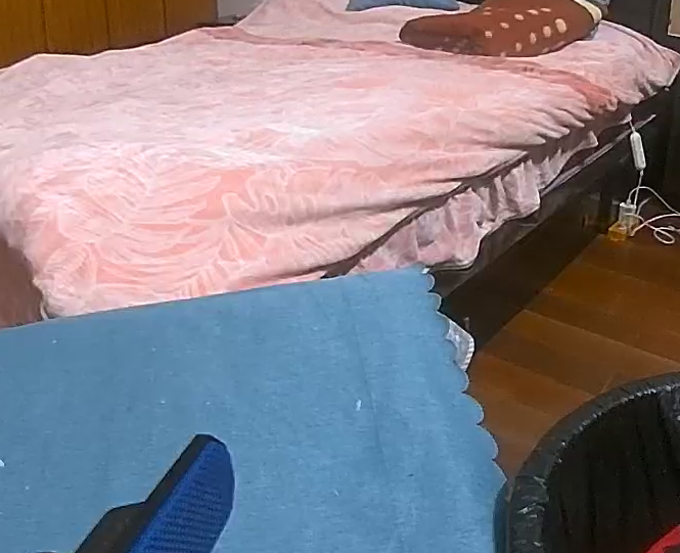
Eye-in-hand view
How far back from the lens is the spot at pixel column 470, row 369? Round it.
127 cm
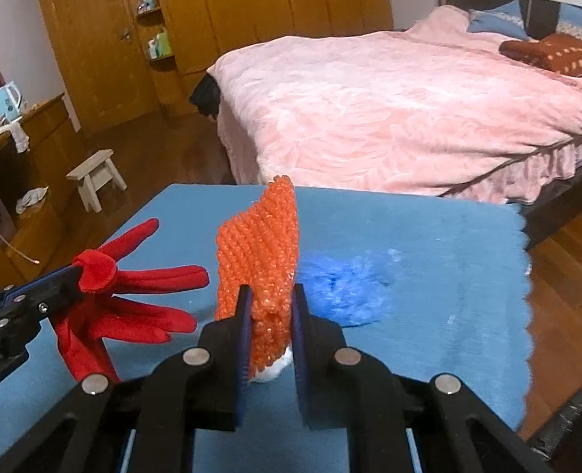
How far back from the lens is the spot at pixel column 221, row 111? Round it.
161 cm
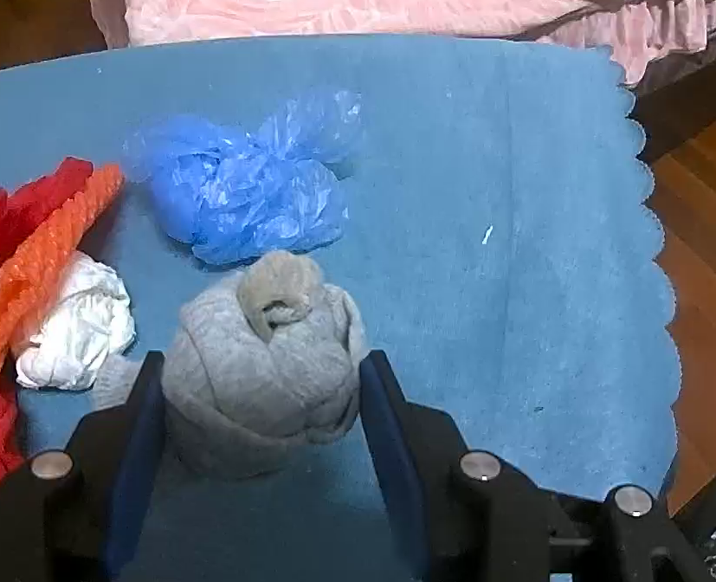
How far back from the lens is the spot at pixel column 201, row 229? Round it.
21 cm
